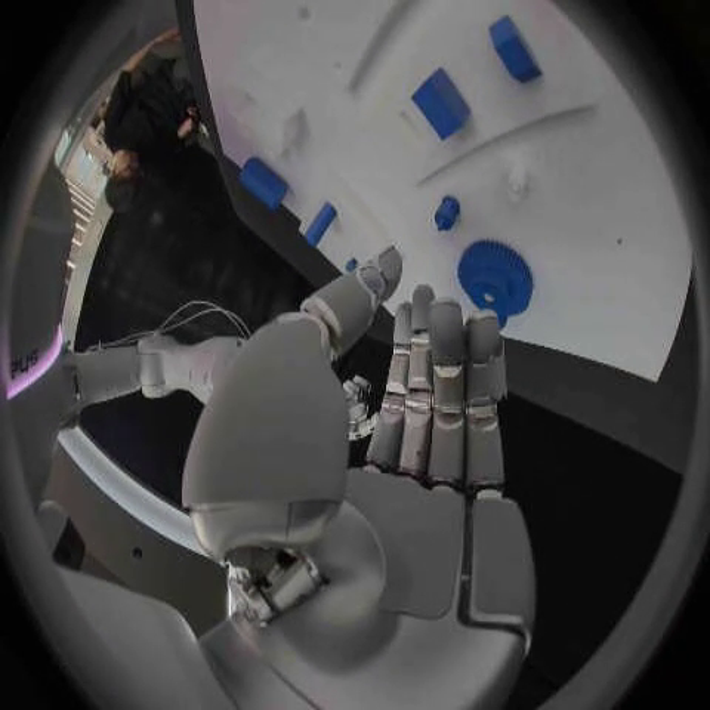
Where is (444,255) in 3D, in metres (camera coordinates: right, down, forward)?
(0.075, -0.069, 0.157)

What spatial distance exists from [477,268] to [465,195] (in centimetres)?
4.3

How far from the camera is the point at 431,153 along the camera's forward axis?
0.288 feet

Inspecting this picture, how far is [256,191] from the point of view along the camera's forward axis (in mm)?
194

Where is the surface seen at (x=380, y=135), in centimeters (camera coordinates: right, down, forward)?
(1.4, -11.0, 9.7)

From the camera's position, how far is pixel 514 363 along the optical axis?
0.218 m

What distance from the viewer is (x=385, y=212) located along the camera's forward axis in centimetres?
15.6

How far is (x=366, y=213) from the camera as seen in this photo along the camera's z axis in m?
0.171

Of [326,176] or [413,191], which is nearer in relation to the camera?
[413,191]

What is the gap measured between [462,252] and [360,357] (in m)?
0.993

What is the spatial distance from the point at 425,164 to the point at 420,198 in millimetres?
28

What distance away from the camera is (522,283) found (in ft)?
0.346

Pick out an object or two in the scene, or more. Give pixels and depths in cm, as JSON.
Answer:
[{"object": "blue gear", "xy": [494, 275], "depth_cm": 11.5}]

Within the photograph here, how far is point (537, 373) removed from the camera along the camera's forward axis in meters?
0.193

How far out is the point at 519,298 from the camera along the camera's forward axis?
115mm

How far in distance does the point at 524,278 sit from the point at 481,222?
0.042m

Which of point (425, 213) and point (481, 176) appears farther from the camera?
point (425, 213)
